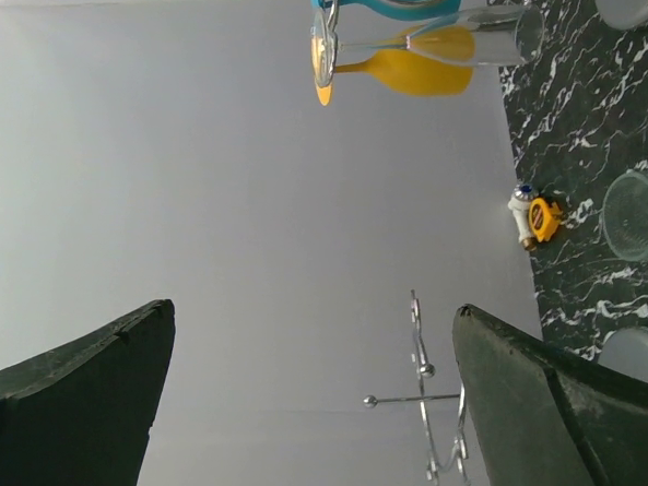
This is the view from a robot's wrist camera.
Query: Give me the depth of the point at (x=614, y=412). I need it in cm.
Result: 6.9 cm
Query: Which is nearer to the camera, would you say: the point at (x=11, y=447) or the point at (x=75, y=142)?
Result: The point at (x=11, y=447)
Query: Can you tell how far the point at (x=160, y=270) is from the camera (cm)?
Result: 79.0 cm
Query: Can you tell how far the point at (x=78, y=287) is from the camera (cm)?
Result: 78.0 cm
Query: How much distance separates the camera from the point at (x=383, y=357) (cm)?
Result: 75.7 cm
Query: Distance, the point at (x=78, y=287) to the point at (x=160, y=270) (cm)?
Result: 13.9 cm
